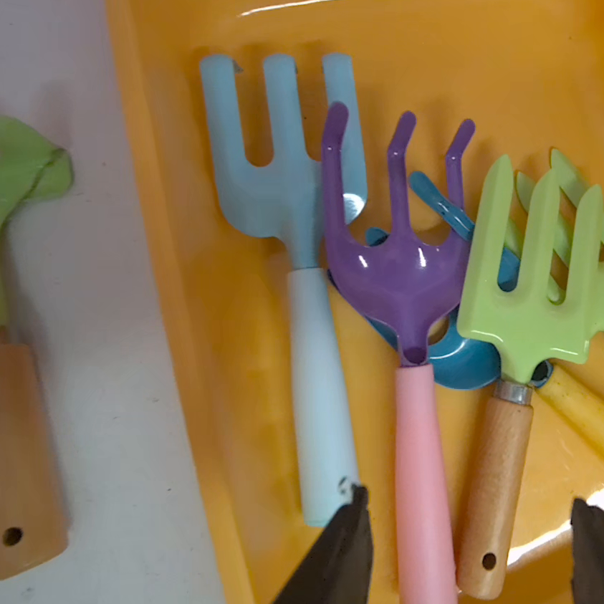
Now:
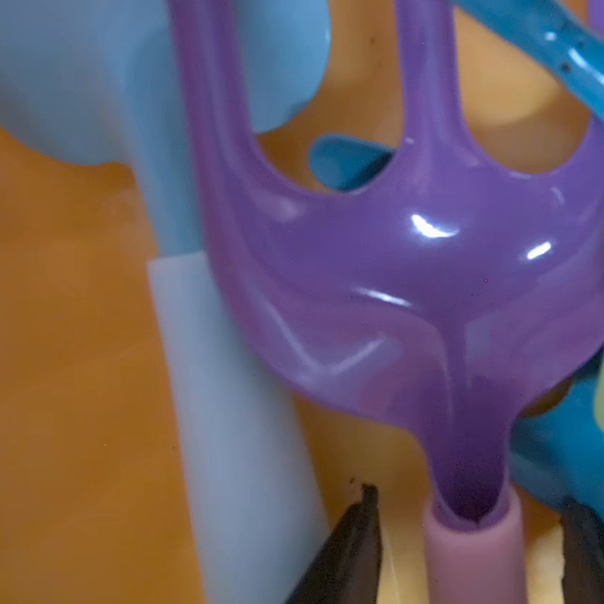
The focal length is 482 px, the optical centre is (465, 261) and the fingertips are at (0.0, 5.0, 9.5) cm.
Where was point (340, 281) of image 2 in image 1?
[371, 280]
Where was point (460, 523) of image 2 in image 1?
[411, 364]
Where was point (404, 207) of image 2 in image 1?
[394, 253]
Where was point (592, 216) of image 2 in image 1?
[452, 260]
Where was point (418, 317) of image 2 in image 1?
[396, 290]
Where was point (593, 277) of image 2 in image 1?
[453, 280]
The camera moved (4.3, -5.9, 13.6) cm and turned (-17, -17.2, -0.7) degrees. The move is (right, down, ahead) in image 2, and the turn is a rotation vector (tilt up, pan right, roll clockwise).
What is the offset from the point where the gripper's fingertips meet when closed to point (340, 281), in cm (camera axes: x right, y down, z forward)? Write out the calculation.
Same point in image 1: (371, 280)
Lens distortion: small
Corrected for the turn = (371, 280) rotated by (17, 17.2, 0.7) degrees = (518, 133)
Parallax in x = 518 − 340 = 178 px
Pixels from centre = 518 − 465 = 53 px
Depth = (focal length × move right − pixels from centre × move ahead) ÷ parallax = (482 × 4.3 − 53 × 13.6) ÷ 178 = (2072.6 − 720.8) ÷ 178 = 1351.8 ÷ 178 = 7.6 cm
Right of the camera = (x − centre x) × depth ÷ focal length = (340 − 465) × 7.6 ÷ 482 = -2.0 cm
Down from the camera = (y − centre y) × depth ÷ focal length = (281 − 261) × 7.6 ÷ 482 = 0.3 cm
From the fingertips = (right, down, depth) − fingertips = (-2.0, 0.3, 7.6) − (0.0, 5.0, 9.5) = (-2.0, -4.7, -1.9) cm
Would the fingertips close on that exact spot? no
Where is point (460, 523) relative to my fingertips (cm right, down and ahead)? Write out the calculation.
Same point in image 1: (411, 364)
Lens distortion: small
Corrected for the turn = (411, 364) rotated by (17, 17.2, 0.7) degrees = (557, 219)
Parallax in y = 219 − 523 = -304 px
Pixels from centre = 219 − 261 = -42 px
Depth = (focal length × move down − pixels from centre × move ahead) ÷ parallax = (482 × (-5.9) − (-42) × 13.6) ÷ (-304) = (-2843.8 − (-571.2)) ÷ (-304) = -2272.6 ÷ (-304) = 7.5 cm
Right of the camera ≈ -0.1 cm
Down from the camera ≈ 3.8 cm
From the fingertips = (right, down, depth) − fingertips = (-0.1, 3.8, 7.5) − (0.0, 5.0, 9.5) = (-0.1, -1.2, -2.0) cm
Would the fingertips close on that exact spot? no
